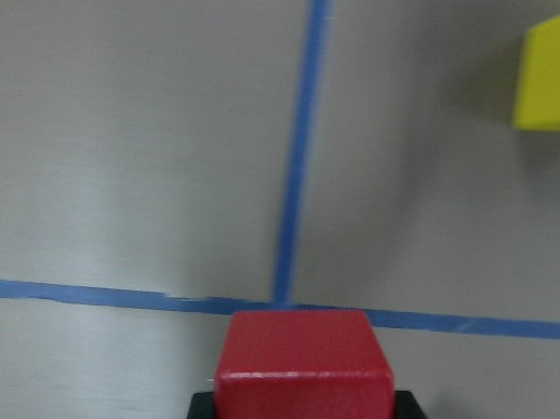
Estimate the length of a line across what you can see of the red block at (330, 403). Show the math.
Physical span ≈ 4.8 cm
Edge pixels: (216, 403), (392, 403)
Apparent span = 392 − 216 = 176 px
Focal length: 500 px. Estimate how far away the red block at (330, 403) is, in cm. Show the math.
Depth = focal length × physical span ÷ apparent span = 500 × 4.8 ÷ 176 = 13.6 cm
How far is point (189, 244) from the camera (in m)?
0.269
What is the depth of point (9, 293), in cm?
27.3
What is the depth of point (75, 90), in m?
0.254
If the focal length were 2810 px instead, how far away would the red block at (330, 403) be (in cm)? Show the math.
Depth = focal length × physical span ÷ apparent span = 2810 × 4.8 ÷ 176 = 76.6 cm
